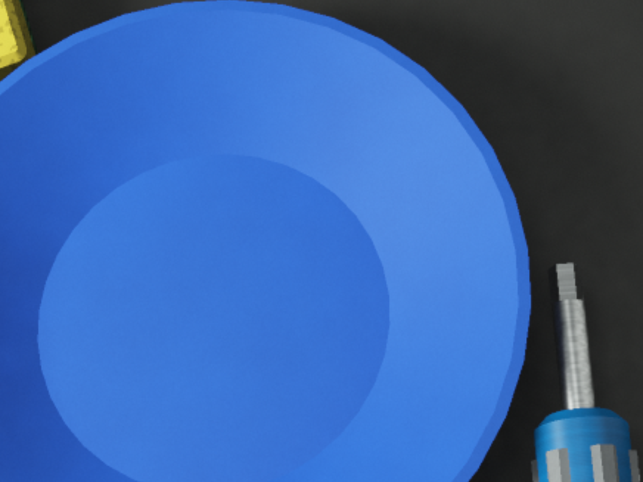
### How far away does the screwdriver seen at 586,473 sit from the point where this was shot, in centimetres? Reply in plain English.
Depth: 39.1 centimeters.

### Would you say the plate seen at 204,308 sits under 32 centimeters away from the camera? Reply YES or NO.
NO.

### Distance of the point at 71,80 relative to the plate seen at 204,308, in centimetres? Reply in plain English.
Around 7.0 centimeters.

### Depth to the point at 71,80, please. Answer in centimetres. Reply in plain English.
About 44.7 centimeters from the camera.

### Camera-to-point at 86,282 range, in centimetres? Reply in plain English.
It's 44.3 centimeters away.

